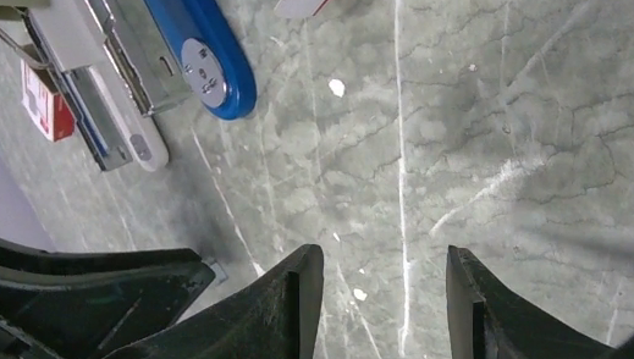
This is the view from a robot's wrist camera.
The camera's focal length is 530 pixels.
Prompt: If you measured straight from the spot at column 544, row 300 to the spot at column 403, row 170 with a ruler, what would you get?
Response: ~2.4 in

Prompt: depth of the spot at column 422, row 25
Response: ~5.6 in

Prompt: how far is it the spot at column 451, row 164 to the spot at column 422, row 25
Response: ~1.6 in

Prompt: Work out how far the spot at column 451, row 164 is from the camera's viewpoint.
Response: ~6.2 in

